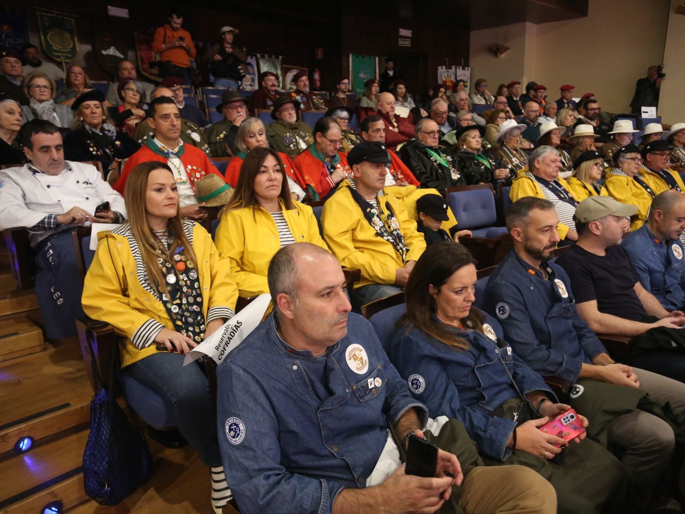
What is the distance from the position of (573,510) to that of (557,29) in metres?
10.9

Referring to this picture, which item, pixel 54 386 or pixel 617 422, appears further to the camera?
pixel 54 386

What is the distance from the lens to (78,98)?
11.0 ft

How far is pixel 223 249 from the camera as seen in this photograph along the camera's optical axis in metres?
2.19

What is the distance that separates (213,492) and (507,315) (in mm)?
1177

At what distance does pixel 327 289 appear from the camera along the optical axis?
3.84 ft

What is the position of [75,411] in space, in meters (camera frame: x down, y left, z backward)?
(0.62, 1.07, -1.95)

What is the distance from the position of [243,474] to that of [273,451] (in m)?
0.08

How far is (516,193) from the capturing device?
11.7 ft

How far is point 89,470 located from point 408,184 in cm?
269

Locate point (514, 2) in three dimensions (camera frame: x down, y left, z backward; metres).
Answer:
(-4.55, -3.08, -8.48)

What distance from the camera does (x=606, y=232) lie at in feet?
6.99

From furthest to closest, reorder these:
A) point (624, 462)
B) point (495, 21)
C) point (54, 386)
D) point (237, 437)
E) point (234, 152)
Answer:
point (495, 21) > point (234, 152) > point (54, 386) > point (624, 462) > point (237, 437)

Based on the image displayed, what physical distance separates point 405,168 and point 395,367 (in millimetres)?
2583

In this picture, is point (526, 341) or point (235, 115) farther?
point (235, 115)

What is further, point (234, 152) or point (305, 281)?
point (234, 152)

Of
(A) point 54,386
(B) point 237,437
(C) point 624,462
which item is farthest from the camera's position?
(A) point 54,386

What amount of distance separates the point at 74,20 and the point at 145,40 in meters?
0.90

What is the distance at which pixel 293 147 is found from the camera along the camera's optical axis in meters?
4.19

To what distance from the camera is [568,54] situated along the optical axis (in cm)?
973

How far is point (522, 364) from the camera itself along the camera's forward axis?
162 centimetres

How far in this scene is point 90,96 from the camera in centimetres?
336

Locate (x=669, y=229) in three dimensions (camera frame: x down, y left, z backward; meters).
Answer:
(-0.14, -1.71, -2.45)
